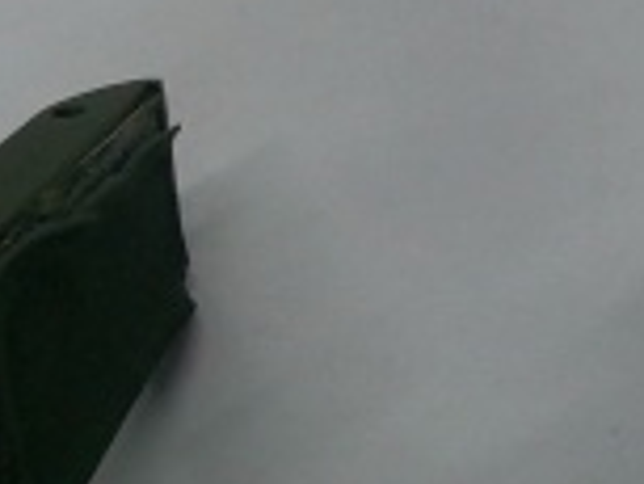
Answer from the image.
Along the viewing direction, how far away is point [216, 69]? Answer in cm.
11.4

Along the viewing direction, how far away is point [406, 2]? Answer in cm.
11.4

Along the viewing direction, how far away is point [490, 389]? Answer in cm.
9.6

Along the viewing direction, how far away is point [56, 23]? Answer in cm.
11.9

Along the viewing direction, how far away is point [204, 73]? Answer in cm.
11.4

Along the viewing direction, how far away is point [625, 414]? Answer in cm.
9.3

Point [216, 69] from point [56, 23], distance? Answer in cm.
2.2

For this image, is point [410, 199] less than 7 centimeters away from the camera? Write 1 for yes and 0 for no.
0

